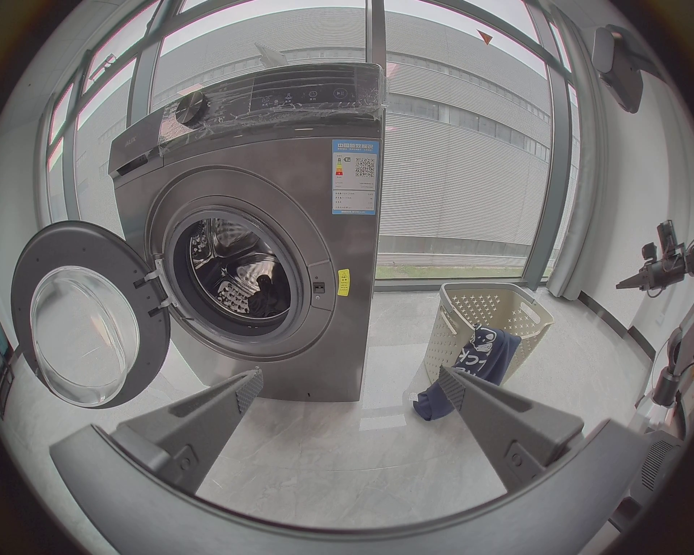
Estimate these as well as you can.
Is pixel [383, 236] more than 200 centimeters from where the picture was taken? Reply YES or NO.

NO

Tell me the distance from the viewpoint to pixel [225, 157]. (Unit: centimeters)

It's 23.0 centimeters away.

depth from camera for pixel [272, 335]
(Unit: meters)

Somewhere near 0.408 meters.

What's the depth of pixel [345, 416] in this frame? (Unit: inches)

About 20.8 inches.

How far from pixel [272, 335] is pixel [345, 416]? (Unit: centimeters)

It comes to 38.3 centimeters.

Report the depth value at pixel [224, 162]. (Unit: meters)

That's 0.234 meters.

